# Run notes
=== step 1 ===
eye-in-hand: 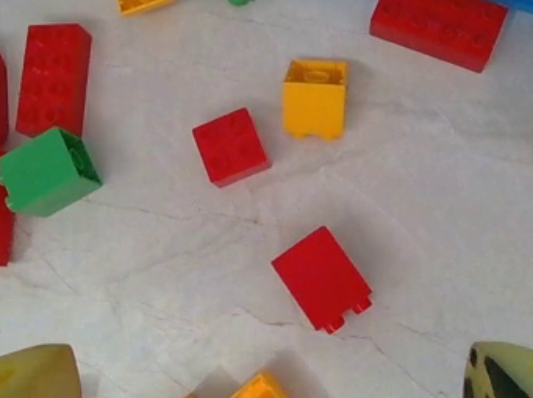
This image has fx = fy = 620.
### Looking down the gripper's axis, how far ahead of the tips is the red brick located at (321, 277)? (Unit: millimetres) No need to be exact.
162

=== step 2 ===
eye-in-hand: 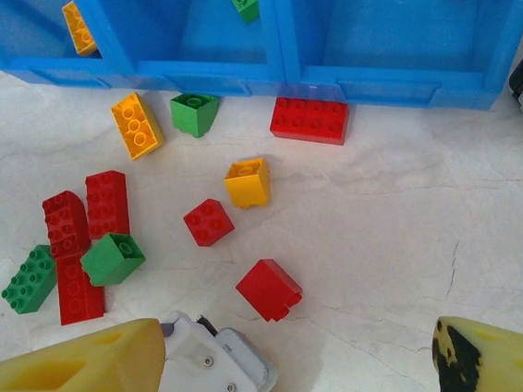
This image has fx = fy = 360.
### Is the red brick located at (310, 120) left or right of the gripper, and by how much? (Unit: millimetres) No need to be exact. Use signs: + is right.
13

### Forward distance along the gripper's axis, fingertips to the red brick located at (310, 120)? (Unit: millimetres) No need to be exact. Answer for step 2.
240

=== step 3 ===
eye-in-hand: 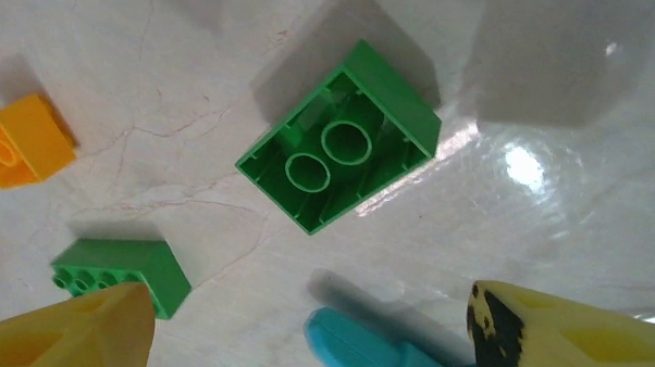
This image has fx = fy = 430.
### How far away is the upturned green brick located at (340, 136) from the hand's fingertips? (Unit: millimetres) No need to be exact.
45

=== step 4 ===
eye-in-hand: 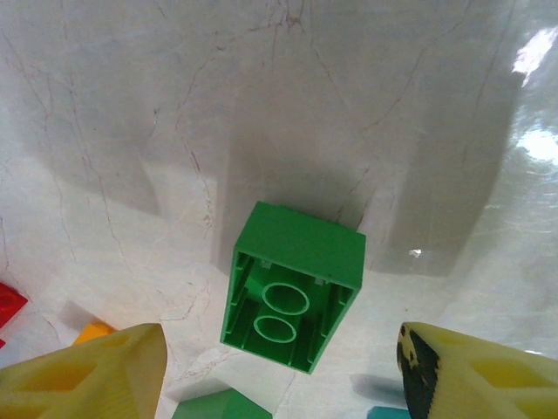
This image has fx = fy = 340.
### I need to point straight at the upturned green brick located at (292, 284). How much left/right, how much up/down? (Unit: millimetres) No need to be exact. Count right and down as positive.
[3, -16]

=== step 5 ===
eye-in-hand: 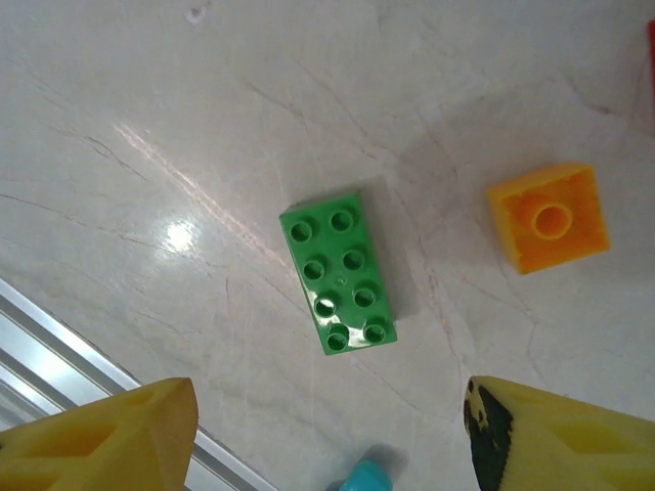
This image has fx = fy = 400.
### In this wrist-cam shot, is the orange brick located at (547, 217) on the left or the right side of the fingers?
right

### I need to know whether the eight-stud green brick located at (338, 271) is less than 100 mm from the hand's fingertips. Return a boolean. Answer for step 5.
true

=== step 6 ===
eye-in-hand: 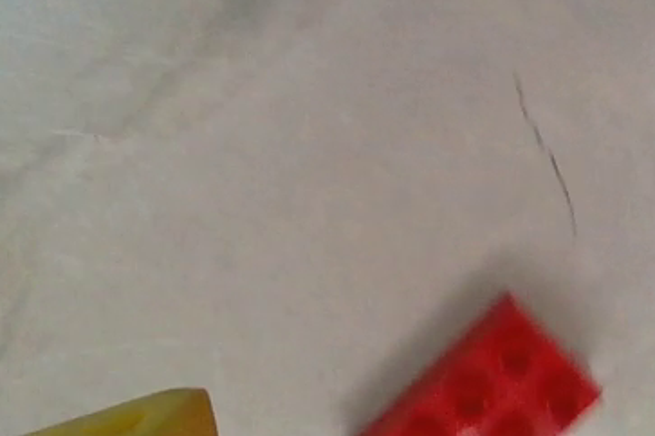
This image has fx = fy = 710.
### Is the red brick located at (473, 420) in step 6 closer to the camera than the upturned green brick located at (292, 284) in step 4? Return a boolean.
false

